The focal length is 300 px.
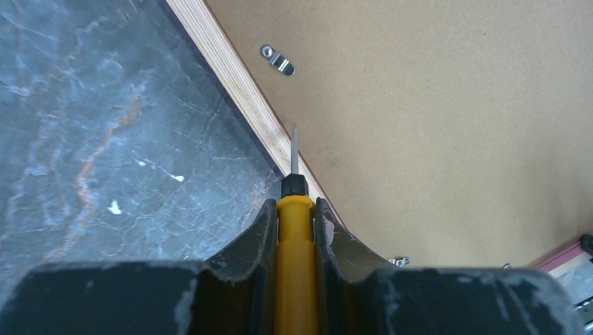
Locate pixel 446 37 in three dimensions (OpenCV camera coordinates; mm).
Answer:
(93, -84, 193)

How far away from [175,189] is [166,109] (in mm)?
55

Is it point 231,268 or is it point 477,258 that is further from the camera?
point 477,258

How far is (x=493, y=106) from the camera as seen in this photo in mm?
219

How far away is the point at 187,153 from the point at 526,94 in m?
0.247

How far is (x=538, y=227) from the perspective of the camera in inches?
10.97

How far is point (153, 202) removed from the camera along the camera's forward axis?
0.677 ft

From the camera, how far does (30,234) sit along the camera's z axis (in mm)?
198

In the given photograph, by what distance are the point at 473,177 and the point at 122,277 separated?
261 millimetres

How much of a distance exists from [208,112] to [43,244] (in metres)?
0.145

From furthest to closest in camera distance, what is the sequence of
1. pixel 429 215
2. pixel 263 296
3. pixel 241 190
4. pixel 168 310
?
pixel 429 215 → pixel 241 190 → pixel 263 296 → pixel 168 310

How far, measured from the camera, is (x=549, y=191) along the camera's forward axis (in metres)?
0.263

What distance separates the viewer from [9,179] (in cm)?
18.2

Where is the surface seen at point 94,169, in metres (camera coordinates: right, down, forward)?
(-0.131, 0.001, 0.190)

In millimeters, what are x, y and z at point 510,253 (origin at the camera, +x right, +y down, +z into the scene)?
(198, 81, 285)

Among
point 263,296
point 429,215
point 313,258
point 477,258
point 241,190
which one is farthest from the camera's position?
point 477,258

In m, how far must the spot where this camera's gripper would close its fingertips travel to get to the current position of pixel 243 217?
0.087

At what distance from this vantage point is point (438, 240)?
0.852 ft

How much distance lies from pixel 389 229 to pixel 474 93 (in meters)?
0.119

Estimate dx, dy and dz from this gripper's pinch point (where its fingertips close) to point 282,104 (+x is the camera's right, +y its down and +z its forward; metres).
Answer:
(-0.010, -0.058, 0.038)

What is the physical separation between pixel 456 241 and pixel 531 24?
174mm

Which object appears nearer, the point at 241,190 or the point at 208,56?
the point at 208,56

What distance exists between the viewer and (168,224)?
215 mm

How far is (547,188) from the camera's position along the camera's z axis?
261 millimetres

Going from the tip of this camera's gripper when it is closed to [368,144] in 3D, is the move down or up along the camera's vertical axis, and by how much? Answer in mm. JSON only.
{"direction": "up", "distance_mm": 35}

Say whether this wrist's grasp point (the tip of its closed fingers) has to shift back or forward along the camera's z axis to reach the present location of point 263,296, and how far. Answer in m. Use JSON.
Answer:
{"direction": "back", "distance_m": 0.079}

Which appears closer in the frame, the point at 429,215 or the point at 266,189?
the point at 266,189
